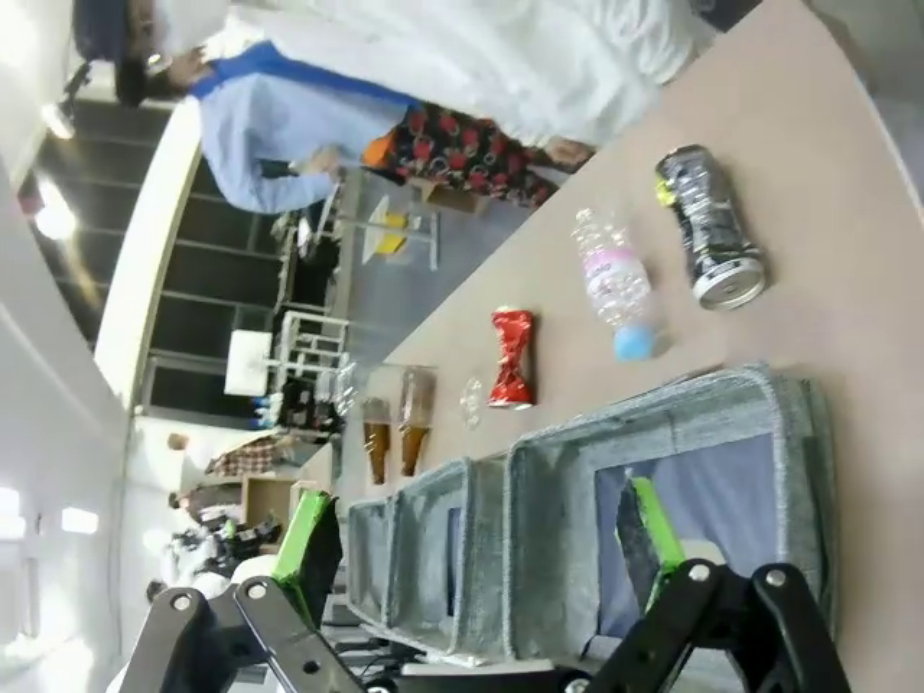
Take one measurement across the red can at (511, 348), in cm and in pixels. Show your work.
Actual size: about 11.7 cm
Endpoints: (511, 309), (511, 406)
Apparent size = 406 - 309 = 97 px
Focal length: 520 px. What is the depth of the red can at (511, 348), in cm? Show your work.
Distance from the camera = focal length * actual size / apparent size = 520 * 11.7 / 97 = 62.7 cm
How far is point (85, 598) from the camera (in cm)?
331.9
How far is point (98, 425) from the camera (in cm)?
413.6
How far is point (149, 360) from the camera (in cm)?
522.1
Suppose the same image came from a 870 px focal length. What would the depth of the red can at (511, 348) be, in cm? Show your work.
Distance from the camera = focal length * actual size / apparent size = 870 * 11.7 / 97 = 104.9 cm
